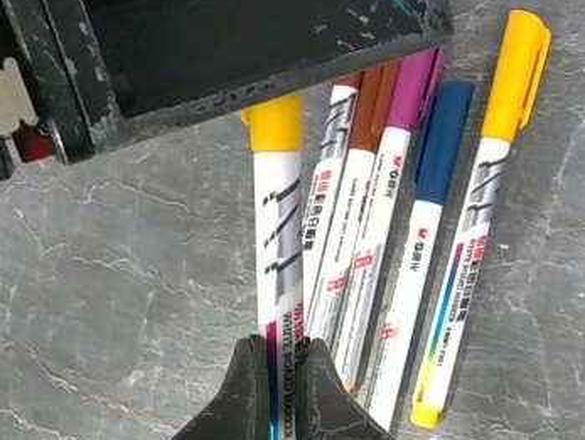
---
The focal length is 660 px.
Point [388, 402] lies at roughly 22.9 cm from the camera.
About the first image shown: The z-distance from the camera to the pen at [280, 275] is 13.7 cm.
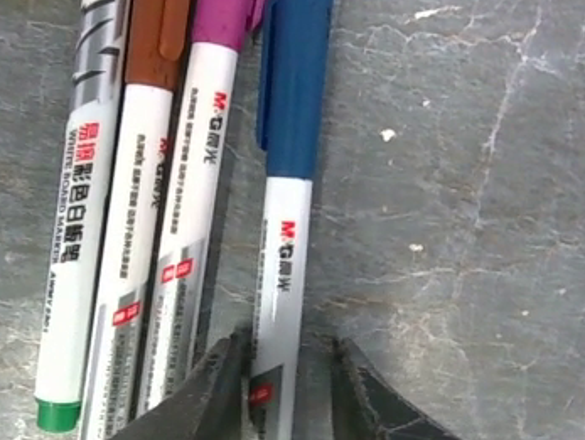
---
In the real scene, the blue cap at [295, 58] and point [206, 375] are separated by 6.8 cm, point to point.
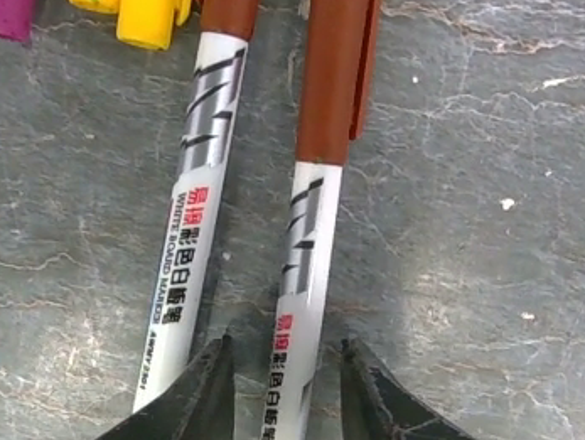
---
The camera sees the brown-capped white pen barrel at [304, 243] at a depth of 14.0 cm.
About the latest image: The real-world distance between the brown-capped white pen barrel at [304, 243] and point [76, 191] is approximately 5.3 cm.
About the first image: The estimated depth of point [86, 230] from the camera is 29.3 cm.
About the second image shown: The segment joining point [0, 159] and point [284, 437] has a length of 9.0 cm.
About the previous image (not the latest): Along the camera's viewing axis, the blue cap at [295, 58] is 14.1 cm out.
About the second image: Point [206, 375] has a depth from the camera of 11.6 cm.
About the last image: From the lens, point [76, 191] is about 14.9 cm away.
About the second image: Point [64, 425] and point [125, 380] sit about 1.7 cm from each other.
